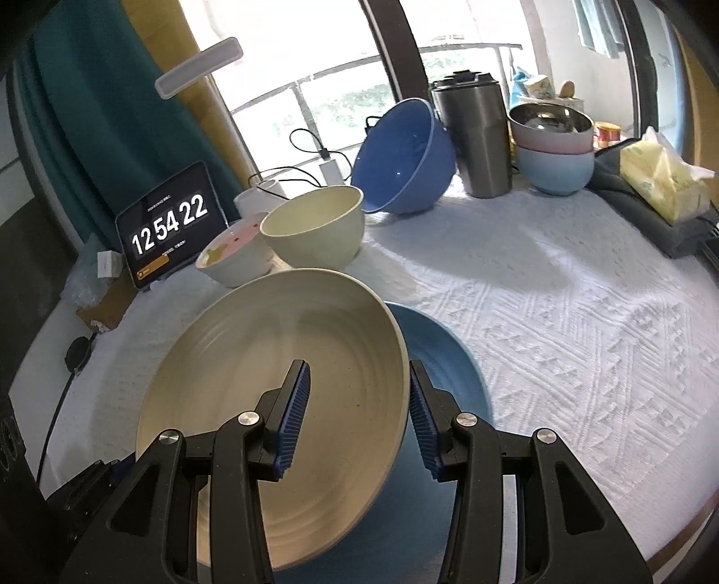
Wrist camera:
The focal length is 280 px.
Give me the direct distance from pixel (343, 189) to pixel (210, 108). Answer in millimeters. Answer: About 322 millimeters apart.
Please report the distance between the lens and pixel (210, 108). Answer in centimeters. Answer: 36.0 centimeters.
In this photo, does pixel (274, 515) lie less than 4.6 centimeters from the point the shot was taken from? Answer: No.
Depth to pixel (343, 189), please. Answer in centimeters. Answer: 31.3 centimeters or so.
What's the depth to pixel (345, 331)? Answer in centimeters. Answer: Its depth is about 16.3 centimeters.
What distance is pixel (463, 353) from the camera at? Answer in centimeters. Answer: Its depth is about 13.9 centimeters.
